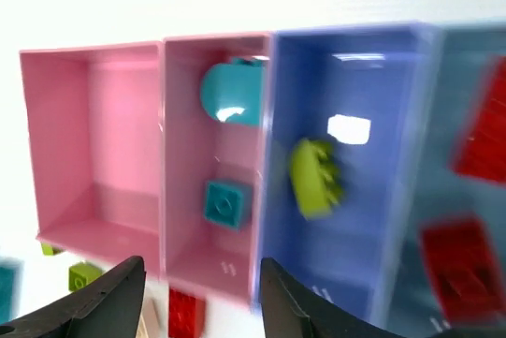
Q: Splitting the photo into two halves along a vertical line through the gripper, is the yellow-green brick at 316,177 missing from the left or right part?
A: left
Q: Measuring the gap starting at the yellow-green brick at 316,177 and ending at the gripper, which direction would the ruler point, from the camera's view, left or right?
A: left
